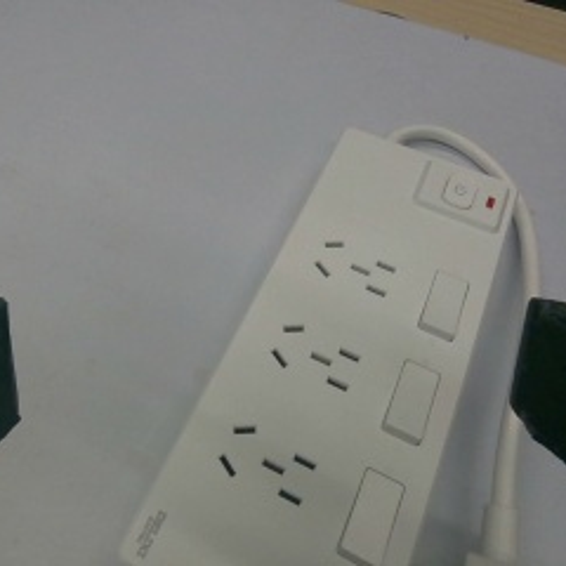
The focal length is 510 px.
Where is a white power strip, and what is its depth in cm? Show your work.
Position in the image: (328, 390)
Edges: (232, 340), (455, 410)
Size in pixels = √((455 - 232)² + (410 - 340)²) = 234 px
Actual size ≈ 8.5 cm
Distance = focal length · actual size / size in pixels = 510 · 8.5 / 234 = 18.5 cm
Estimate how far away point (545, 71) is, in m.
0.307
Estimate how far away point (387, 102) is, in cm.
29.7
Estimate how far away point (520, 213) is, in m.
0.248
